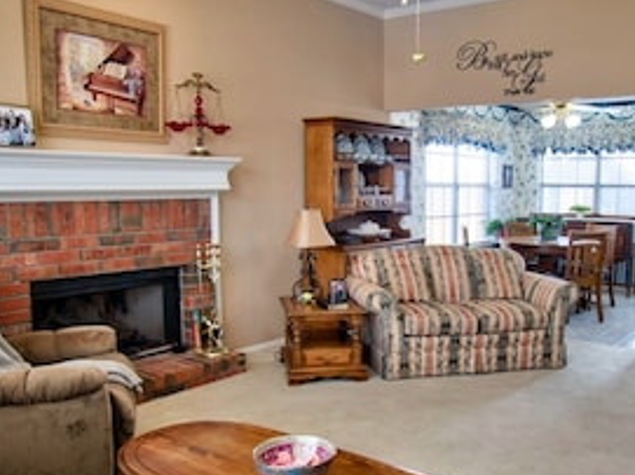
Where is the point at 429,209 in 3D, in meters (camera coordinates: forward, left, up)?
(7.72, -1.41, 0.33)

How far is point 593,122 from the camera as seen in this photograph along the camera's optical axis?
8.43 m

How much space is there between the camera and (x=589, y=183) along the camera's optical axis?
350 inches

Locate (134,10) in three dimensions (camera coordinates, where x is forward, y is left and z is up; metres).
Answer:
(4.20, 1.14, 1.43)

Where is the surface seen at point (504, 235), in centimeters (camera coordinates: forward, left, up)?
(759, -231, 2)

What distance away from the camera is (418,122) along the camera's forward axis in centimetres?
717

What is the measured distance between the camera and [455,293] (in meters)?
4.84

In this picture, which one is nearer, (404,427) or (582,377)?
(404,427)

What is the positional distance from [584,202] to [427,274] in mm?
5126

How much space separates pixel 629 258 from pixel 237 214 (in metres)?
5.34

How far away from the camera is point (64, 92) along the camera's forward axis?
389 centimetres

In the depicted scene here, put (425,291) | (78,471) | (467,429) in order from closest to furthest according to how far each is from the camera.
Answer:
(78,471) < (467,429) < (425,291)

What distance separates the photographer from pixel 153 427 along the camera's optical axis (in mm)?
3520

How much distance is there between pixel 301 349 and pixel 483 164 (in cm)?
521

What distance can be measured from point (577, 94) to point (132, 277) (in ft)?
12.0

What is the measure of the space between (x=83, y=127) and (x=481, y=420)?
292 cm

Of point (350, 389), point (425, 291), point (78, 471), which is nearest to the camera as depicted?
point (78, 471)

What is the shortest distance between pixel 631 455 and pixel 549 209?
671cm

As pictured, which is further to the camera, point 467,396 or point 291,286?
point 291,286

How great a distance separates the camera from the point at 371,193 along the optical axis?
570 centimetres

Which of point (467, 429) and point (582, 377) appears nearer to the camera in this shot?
point (467, 429)

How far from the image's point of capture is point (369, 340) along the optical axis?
462cm

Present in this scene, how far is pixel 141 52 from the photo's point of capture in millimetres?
4236
